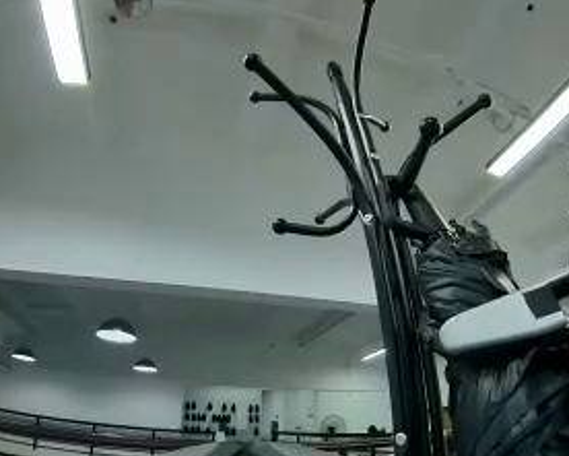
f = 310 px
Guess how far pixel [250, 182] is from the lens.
3.25 m
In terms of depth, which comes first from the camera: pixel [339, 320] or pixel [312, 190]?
pixel [312, 190]
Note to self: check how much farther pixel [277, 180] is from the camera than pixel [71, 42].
1.94 m
